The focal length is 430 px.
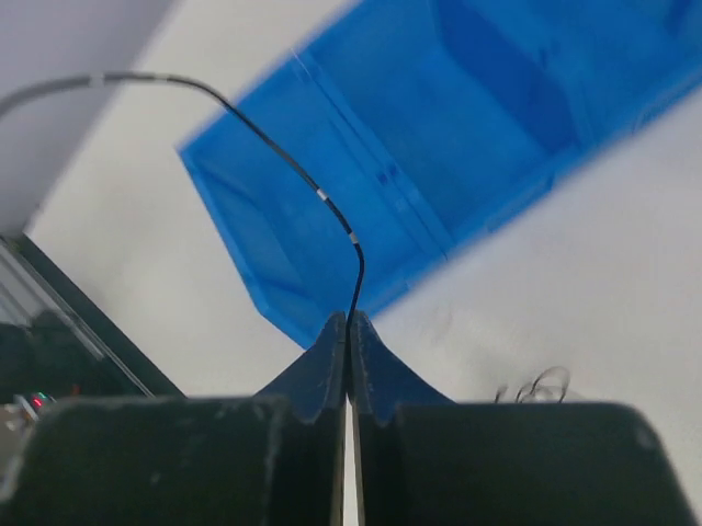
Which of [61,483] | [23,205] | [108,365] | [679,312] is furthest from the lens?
[23,205]

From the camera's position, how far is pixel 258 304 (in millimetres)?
353

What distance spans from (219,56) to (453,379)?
536 millimetres

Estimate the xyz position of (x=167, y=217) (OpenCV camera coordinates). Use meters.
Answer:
(-0.244, -0.068, 0.563)

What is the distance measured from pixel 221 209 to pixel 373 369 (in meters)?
0.34

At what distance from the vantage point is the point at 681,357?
1.113ft

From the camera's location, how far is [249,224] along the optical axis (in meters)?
0.44

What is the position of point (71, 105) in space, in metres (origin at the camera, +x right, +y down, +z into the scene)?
(-0.453, -0.264, 0.684)

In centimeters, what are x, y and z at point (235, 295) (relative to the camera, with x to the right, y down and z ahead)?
(-13.6, 3.1, 49.7)

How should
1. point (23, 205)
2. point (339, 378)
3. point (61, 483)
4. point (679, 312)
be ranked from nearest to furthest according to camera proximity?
point (61, 483)
point (339, 378)
point (679, 312)
point (23, 205)

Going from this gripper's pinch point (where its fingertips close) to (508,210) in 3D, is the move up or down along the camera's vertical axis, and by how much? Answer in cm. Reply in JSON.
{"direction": "up", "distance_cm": 6.9}

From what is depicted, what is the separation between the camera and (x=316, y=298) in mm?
457

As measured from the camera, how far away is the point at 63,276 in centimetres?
60.5

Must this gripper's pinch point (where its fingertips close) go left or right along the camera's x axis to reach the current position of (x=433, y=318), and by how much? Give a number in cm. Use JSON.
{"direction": "right", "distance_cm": 8.0}

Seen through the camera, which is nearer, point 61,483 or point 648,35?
point 61,483

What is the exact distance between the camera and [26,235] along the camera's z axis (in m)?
0.66

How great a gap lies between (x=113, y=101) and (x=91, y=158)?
0.322ft

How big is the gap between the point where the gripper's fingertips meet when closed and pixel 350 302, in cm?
29.3

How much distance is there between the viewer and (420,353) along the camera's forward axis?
410mm

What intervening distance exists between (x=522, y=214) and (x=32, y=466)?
1.382 feet

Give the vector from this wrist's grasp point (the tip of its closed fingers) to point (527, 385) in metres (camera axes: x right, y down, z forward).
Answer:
(0.154, 0.084, 0.223)

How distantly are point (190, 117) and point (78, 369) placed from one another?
36.2 cm

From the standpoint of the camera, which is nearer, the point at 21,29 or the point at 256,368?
the point at 256,368

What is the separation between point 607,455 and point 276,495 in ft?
0.08

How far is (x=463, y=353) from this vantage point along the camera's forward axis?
0.40 metres

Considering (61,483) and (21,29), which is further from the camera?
(21,29)

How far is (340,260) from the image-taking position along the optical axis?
1.505 ft
